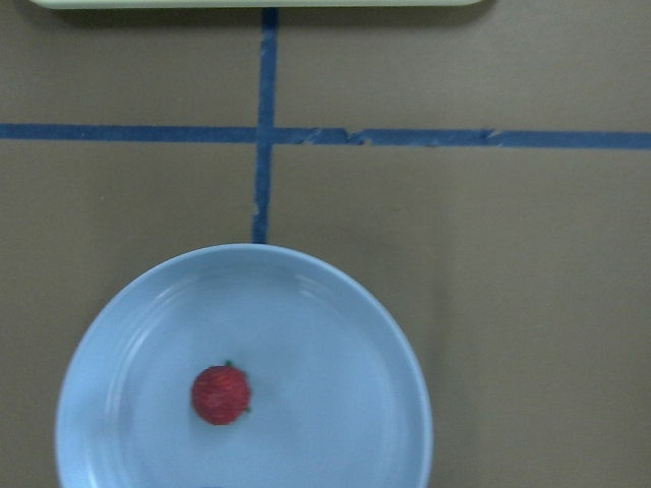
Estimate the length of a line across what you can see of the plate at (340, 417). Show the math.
True span ≈ 18.8 cm
Edge pixels: (69, 366), (418, 366)
Apparent span = 418 − 69 = 349 px
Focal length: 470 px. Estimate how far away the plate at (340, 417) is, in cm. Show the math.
Distance from the camera = focal length × true span ÷ apparent span = 470 × 18.8 ÷ 349 = 25.3 cm
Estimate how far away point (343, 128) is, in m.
0.28
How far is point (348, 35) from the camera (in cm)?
28.1
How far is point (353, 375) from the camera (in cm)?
26.5
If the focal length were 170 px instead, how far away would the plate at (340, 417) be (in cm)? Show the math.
Distance from the camera = focal length × true span ÷ apparent span = 170 × 18.8 ÷ 349 = 9.2 cm
